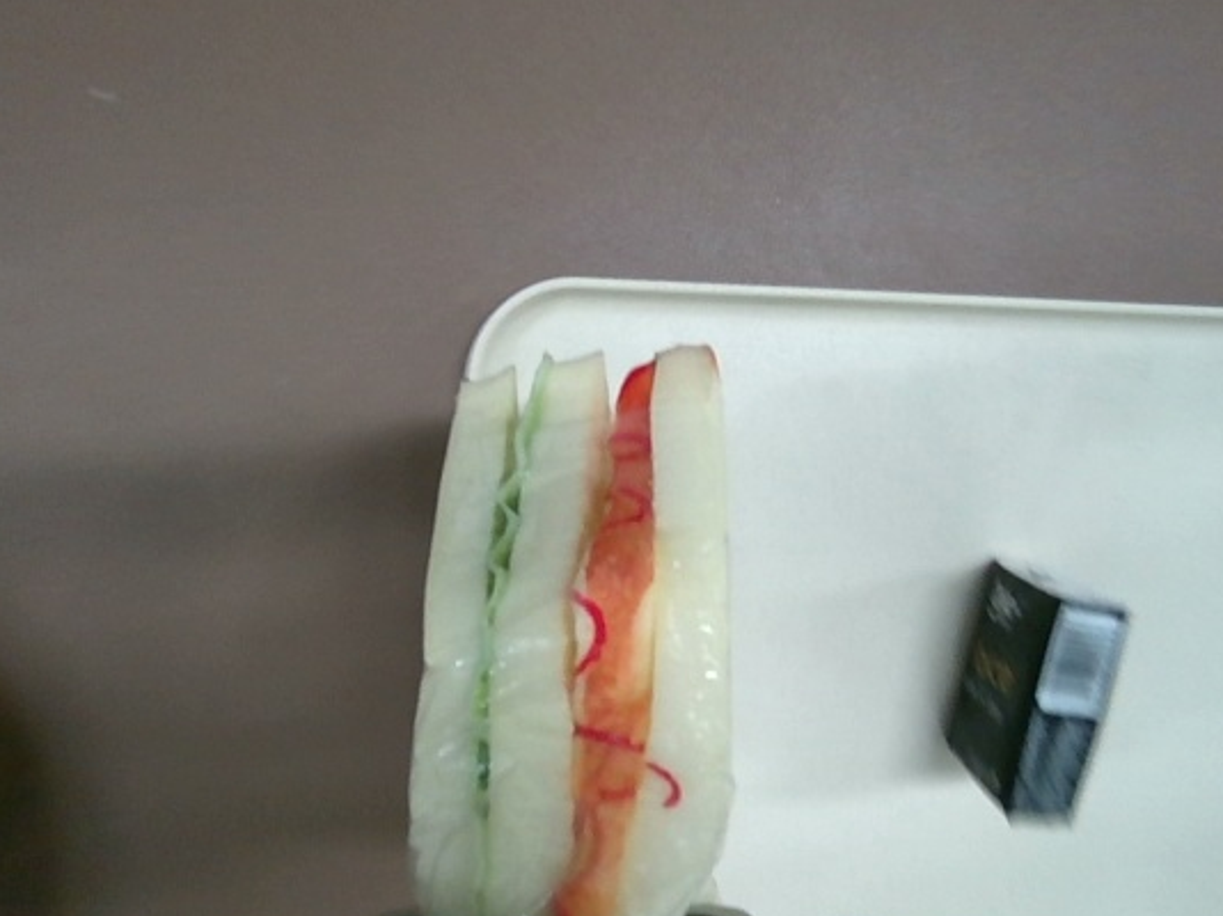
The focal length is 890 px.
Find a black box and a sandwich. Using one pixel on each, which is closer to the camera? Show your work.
Black box: at (1034, 690), depth ≈ 28.1 cm
Sandwich: at (571, 690), depth ≈ 11.9 cm
Comparison: 11.9 < 28.1
Closer: sandwich
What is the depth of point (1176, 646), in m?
0.338
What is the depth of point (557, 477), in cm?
13.7
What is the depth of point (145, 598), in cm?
29.5
